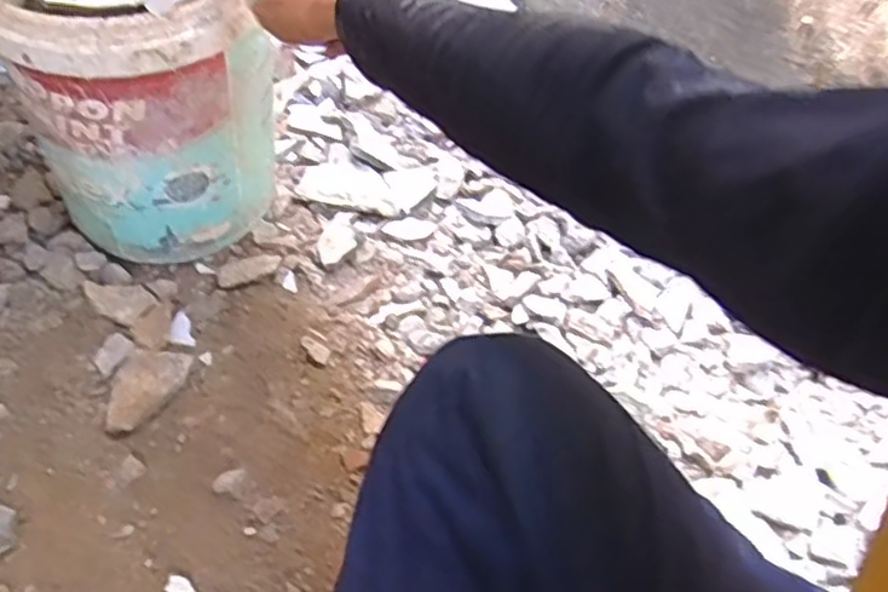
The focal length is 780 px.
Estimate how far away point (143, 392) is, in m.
0.807
